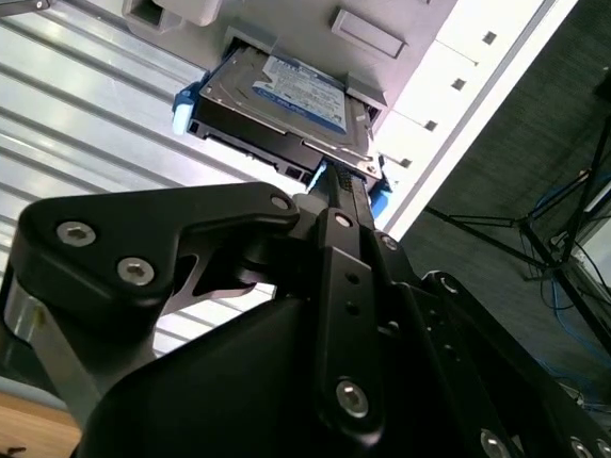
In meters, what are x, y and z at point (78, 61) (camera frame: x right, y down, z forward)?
(-0.184, -0.136, 0.338)

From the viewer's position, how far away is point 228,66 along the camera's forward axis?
9.27 inches

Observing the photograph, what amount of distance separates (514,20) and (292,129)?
218 mm

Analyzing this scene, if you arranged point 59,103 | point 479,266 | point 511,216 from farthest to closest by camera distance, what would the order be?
point 479,266 → point 511,216 → point 59,103

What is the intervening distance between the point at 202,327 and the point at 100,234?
44.3 centimetres

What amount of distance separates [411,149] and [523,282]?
1270 mm

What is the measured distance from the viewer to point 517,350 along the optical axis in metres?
0.10

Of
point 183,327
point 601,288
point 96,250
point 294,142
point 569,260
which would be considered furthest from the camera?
point 601,288

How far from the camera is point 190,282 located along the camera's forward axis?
0.10 meters

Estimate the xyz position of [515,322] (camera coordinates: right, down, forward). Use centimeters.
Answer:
(76.7, 34.0, 153.4)

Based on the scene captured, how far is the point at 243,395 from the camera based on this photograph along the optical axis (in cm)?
6.5

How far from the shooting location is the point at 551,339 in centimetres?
157.1

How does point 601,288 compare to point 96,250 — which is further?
point 601,288

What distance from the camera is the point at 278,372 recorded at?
7.2 centimetres

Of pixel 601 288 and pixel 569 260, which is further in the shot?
pixel 601 288

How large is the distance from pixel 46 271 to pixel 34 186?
0.40 m

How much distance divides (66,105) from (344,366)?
380 millimetres

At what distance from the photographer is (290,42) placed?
0.31 m

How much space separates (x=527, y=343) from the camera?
5.220 ft

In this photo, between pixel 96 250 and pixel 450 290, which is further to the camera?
pixel 450 290

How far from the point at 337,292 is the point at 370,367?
1.9cm

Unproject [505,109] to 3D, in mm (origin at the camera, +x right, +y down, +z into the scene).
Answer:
(535, -320, 1107)

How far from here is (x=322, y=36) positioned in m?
0.31
